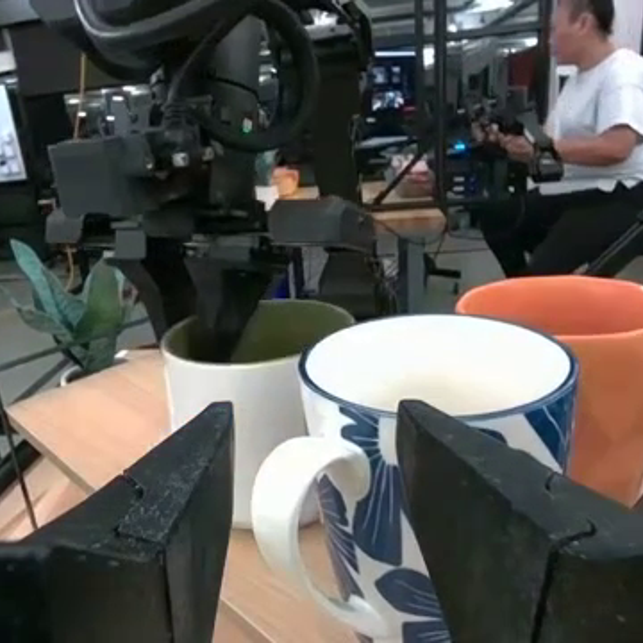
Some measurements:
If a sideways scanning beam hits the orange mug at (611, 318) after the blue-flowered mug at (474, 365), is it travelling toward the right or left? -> Right.
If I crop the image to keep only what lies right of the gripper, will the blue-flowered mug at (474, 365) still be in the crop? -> Yes.
